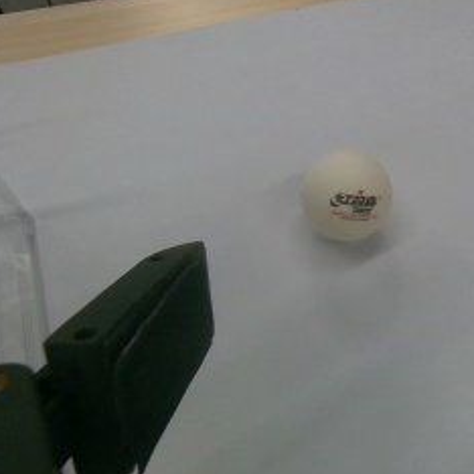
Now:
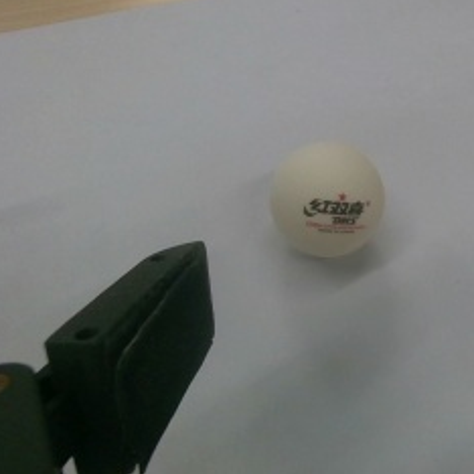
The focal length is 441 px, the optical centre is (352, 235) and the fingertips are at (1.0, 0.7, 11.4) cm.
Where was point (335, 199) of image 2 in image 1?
[355, 193]
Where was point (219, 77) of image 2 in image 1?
[248, 93]
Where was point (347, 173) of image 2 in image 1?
[363, 174]
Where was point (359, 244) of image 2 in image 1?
[372, 230]
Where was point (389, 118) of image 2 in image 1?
[395, 130]
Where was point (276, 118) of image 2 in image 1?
[298, 129]
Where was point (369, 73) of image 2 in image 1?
[377, 90]
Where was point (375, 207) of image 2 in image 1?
[385, 201]
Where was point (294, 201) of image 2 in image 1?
[322, 195]
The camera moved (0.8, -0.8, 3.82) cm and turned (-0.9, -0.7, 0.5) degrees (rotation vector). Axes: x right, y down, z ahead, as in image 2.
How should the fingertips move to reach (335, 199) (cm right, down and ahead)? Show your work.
In image 1: (355, 193)
Lens distortion: small
Corrected for the turn = (355, 193) rotated by (0.9, 0.7, -0.5) degrees = (360, 186)
Disparity in x = 360 − 335 = 25 px
Pixels from centre = 360 − 352 = 8 px
Depth = (focal length × move right − pixels from centre × move ahead) / disparity = (441 × 0.8 − 8 × 3.82) / 25 = (352.8 − 30.56) / 25 = 322.24 / 25 = 12.9 cm
Right of the camera = (x − centre x) × depth / focal length = (335 − 352) × 12.9 / 441 = -0.5 cm
Down from the camera = (y − centre y) × depth / focal length = (199 − 235) × 12.9 / 441 = -1.1 cm
From the fingertips = (right, down, depth) − fingertips = (-0.5, -1.1, 12.9) − (1.0, 0.7, 11.4) = (-1.5, -1.8, 1.5) cm
Between the fingers? no
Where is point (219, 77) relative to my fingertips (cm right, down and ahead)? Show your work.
In image 1: (248, 93)
Lens distortion: small
Corrected for the turn = (248, 93) rotated by (0.9, 0.7, -0.5) degrees = (252, 87)
Disparity in x = 252 − 219 = 33 px
Pixels from centre = 252 − 352 = -100 px
Depth = (focal length × move right − pixels from centre × move ahead) / disparity = (441 × 0.8 − (-100) × 3.82) / 33 = (352.8 − (-382)) / 33 = 734.8 / 33 = 22.3 cm
Right of the camera = (x − centre x) × depth / focal length = (219 − 352) × 22.3 / 441 = -6.7 cm
Down from the camera = (y − centre y) × depth / focal length = (77 − 235) × 22.3 / 441 = -8.0 cm
From the fingertips = (right, down, depth) − fingertips = (-6.7, -8.0, 22.3) − (1.0, 0.7, 11.4) = (-7.7, -8.7, 10.9) cm
Between the fingers? no
